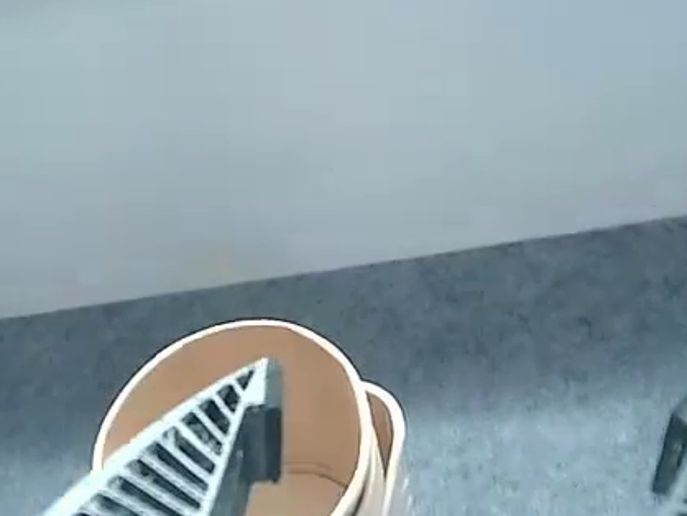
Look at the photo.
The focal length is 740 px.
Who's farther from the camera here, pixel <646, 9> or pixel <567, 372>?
pixel <567, 372>

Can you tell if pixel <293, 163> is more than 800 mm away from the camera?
no

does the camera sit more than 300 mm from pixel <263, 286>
yes

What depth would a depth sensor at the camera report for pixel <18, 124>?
367 mm

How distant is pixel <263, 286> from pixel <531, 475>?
205 mm

